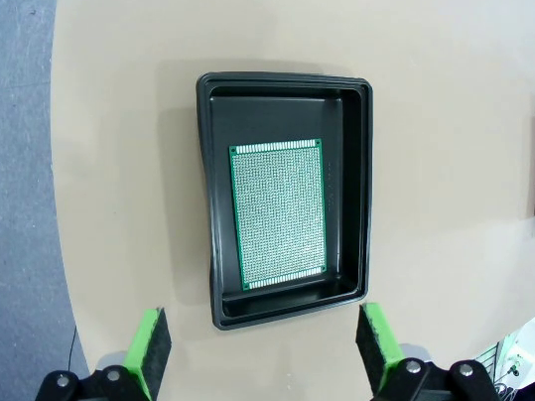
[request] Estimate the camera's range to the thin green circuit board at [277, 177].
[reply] approx. 29 centimetres
